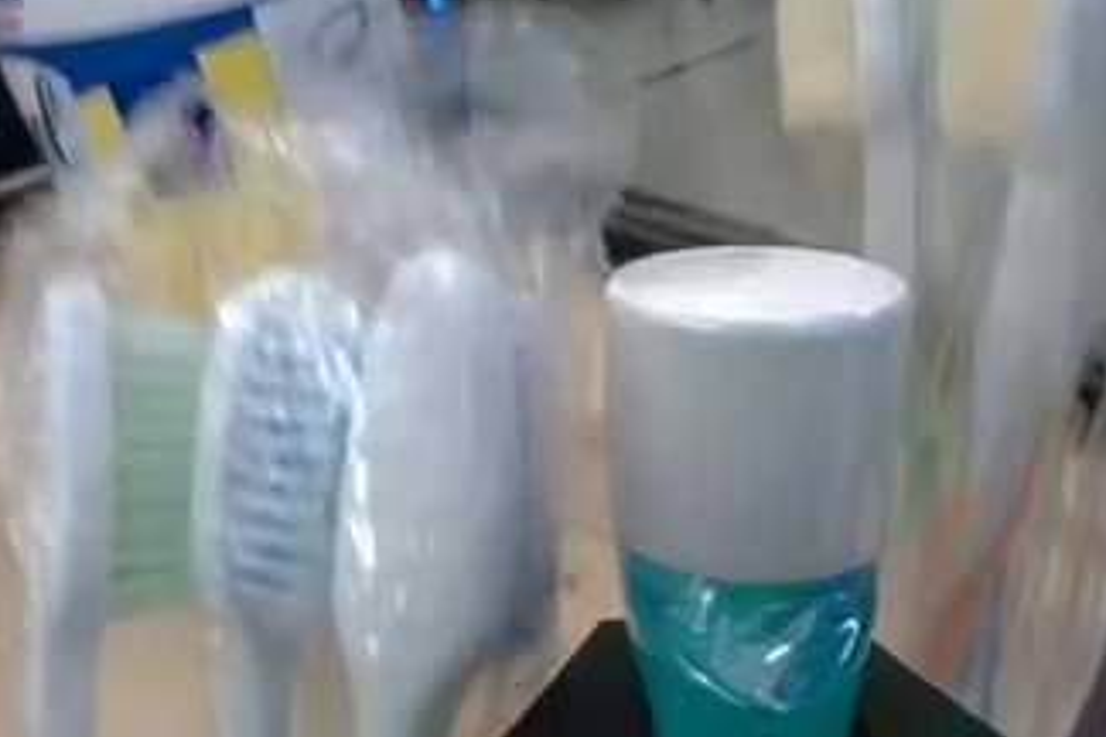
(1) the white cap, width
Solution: 0.8 inches.
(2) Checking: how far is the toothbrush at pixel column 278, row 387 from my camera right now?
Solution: 3.7 inches.
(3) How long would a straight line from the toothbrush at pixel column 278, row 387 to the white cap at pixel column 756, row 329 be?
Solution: 1.7 inches.
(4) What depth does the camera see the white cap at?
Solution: 2.9 inches.
